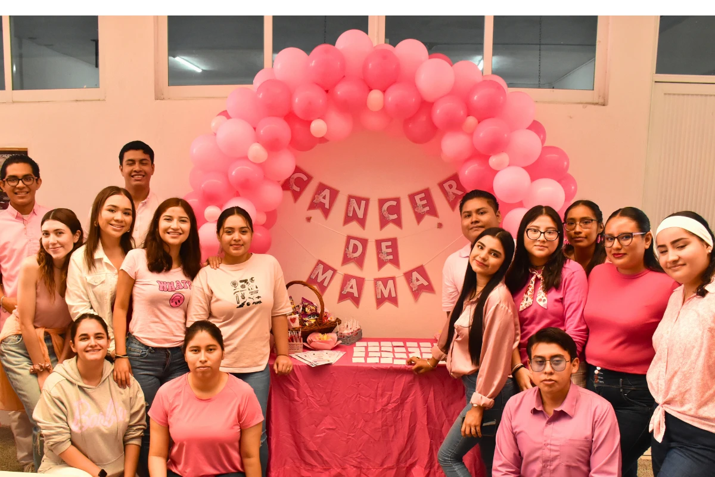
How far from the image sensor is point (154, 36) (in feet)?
10.2

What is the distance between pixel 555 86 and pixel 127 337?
274 centimetres

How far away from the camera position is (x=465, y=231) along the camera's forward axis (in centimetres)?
235

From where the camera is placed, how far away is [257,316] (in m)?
2.31

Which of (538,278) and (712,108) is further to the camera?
(712,108)

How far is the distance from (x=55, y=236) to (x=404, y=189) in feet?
6.08

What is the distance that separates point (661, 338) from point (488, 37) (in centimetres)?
212

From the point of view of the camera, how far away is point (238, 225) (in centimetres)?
228

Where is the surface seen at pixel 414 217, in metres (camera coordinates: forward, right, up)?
(3.09, 0.35, 0.13)

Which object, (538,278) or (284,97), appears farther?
(284,97)

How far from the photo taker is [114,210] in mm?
2229

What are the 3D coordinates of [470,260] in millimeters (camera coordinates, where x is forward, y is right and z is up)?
(2104, 469, -93)

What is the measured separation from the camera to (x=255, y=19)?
10.6ft

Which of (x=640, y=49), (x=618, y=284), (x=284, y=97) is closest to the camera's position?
(x=618, y=284)

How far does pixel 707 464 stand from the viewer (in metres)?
1.55

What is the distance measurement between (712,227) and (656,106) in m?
0.85

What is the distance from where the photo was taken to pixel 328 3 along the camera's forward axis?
489 millimetres

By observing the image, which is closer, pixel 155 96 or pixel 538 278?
pixel 538 278

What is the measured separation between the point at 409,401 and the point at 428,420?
133 millimetres

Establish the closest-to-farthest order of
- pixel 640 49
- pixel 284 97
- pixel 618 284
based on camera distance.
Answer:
pixel 618 284
pixel 284 97
pixel 640 49

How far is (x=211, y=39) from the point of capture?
324 centimetres

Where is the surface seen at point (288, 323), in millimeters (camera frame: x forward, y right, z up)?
(2707, -368, -454)

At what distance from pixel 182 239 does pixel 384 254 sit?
1.26m
